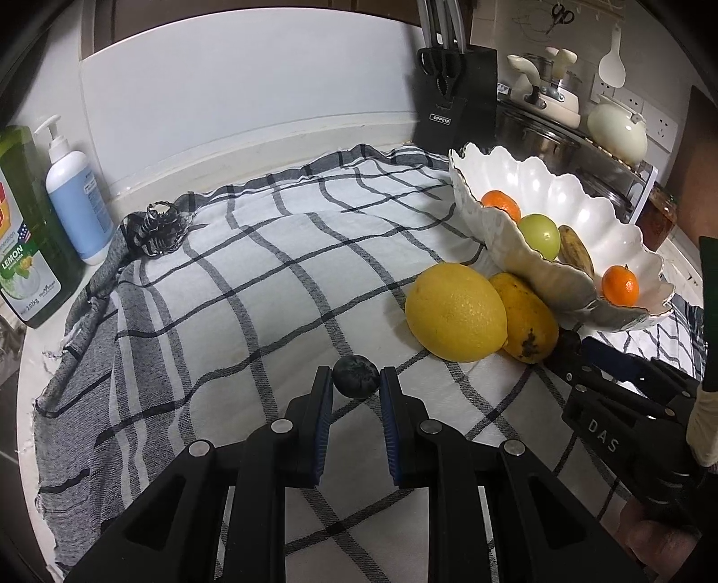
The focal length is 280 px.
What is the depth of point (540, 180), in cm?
28.9
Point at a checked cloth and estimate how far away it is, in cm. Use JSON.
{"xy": [234, 278], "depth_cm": 20.3}
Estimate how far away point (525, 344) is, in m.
0.14
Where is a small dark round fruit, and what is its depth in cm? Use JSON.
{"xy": [356, 376], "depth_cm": 11.7}
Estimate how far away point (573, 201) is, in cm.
27.7
